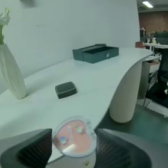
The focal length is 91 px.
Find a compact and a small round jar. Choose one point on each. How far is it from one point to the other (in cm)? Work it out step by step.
Compact: pixel (66, 90), depth ~ 28.1 cm
Small round jar: pixel (73, 144), depth ~ 10.3 cm
Gap in the image plane ~ 6.3 cm
Depth gap = 28.1 - 10.3 = 17.8 cm
Distance = sqrt(gap in the image plane**2 + depth gap**2) = sqrt(6.3**2 + 17.8**2) = 18.9 cm
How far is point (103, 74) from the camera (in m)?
0.369
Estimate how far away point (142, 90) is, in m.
1.501
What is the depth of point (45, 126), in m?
0.192
